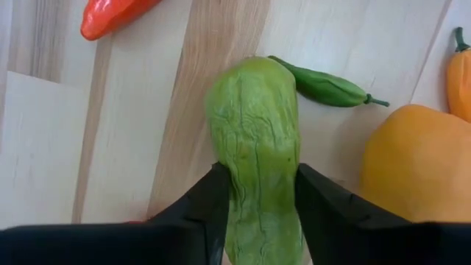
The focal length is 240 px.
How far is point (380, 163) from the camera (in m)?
0.110
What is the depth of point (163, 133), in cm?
13.7
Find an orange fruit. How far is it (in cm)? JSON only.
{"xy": [412, 165], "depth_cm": 10.0}
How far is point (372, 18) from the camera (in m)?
0.127
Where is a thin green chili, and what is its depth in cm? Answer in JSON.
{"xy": [327, 87], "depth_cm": 12.4}
